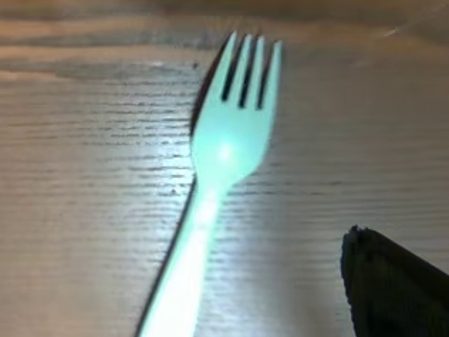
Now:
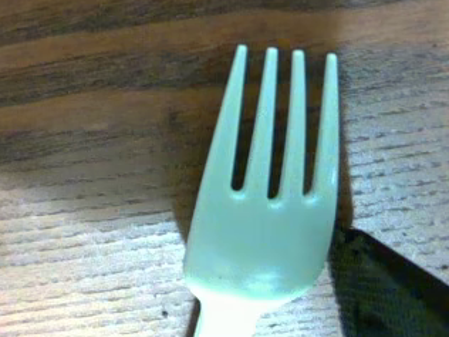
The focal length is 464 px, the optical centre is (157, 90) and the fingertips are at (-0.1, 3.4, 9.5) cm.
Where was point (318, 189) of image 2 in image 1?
[266, 107]
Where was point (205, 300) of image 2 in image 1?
[199, 175]
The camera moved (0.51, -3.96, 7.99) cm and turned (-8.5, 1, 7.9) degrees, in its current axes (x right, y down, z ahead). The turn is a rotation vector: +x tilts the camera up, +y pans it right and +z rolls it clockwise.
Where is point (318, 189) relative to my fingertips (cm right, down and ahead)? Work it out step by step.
Match in image 1: (266, 107)
Lens distortion: small
Without the rotation = (266, 107) rotated by (8.5, -1, -7.9) degrees = (255, 24)
Shift in y = 24 − 189 = -165 px
Pixels from centre = 24 − 90 = -66 px
Depth = (focal length × move down − pixels from centre × move ahead) / shift = (464 × (-3.96) − (-66) × 7.99) / (-165) = (-1837.44 − (-527.34)) / (-165) = -1310.1 / (-165) = 7.9 cm
Right of the camera = (x − centre x) × depth / focal length = (318 − 157) × 7.9 / 464 = 2.7 cm
Down from the camera = (y − centre y) × depth / focal length = (189 − 90) × 7.9 / 464 = 1.7 cm
From the fingertips = (right, down, depth) − fingertips = (2.7, 1.7, 7.9) − (-0.1, 3.4, 9.5) = (2.8, -1.7, -1.6) cm
Is that point where the fingertips would close? no
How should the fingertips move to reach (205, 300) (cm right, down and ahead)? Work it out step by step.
Match in image 1: (199, 175)
Lens distortion: small
Without the rotation = (199, 175) rotated by (8.5, -1, -7.9) degrees = (197, 99)
Shift in y = 99 − 300 = -201 px
Pixels from centre = 99 − 90 = 9 px
Depth = (focal length × move down − pixels from centre × move ahead) / shift = (464 × (-3.96) − 9 × 7.99) / (-201) = (-1837.44 − 71.91) / (-201) = -1909.35 / (-201) = 9.5 cm
Right of the camera = (x − centre x) × depth / focal length = (205 − 157) × 9.5 / 464 = 1.0 cm
Down from the camera = (y − centre y) × depth / focal length = (300 − 90) × 9.5 / 464 = 4.3 cm
From the fingertips = (right, down, depth) − fingertips = (1.0, 4.3, 9.5) − (-0.1, 3.4, 9.5) = (1.1, 0.9, 0.0) cm
Is that point where the fingertips would close? yes
